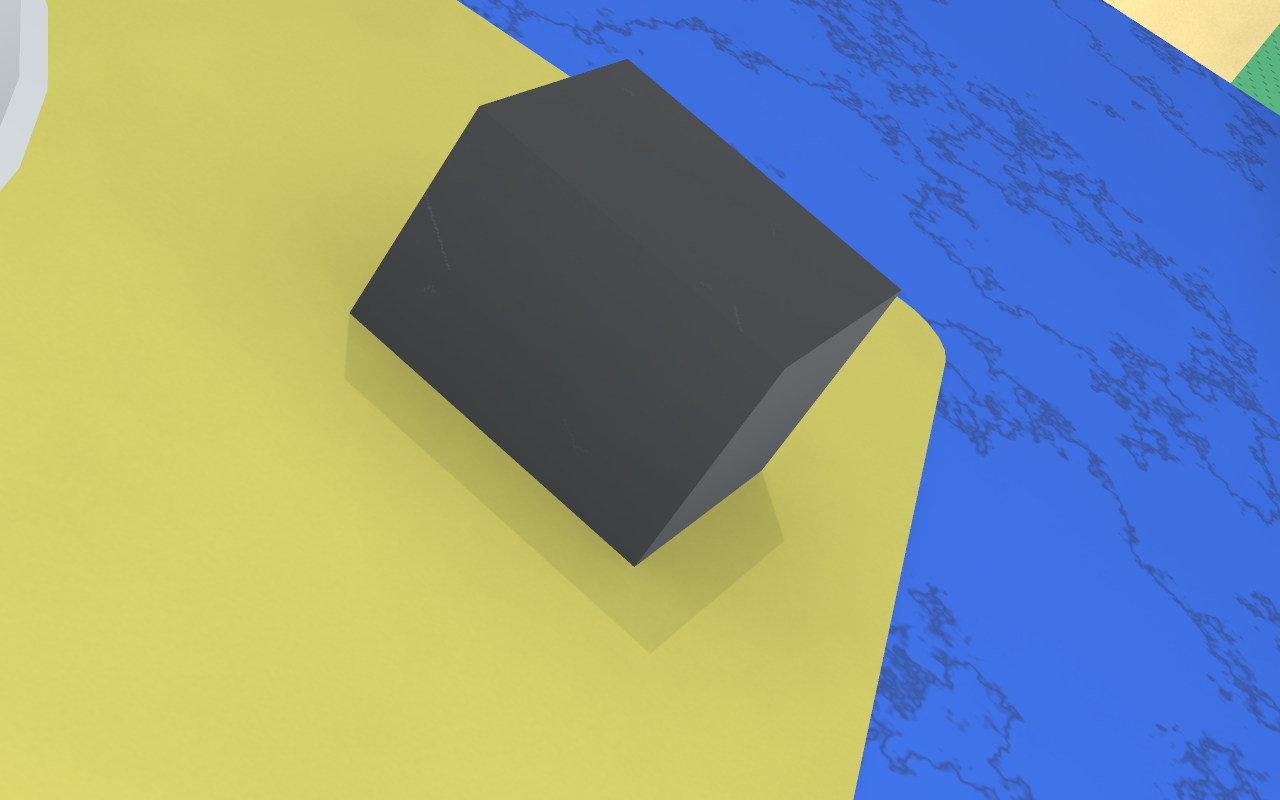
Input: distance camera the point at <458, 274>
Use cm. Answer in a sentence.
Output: I'd say 32.8 centimetres.
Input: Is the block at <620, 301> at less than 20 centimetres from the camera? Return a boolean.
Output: false
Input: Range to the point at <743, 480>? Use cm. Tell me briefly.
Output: 35.9 centimetres from the camera.
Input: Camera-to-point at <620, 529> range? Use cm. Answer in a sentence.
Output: That's 32.8 centimetres.
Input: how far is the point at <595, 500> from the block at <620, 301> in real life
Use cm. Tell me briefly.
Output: roughly 2.9 centimetres
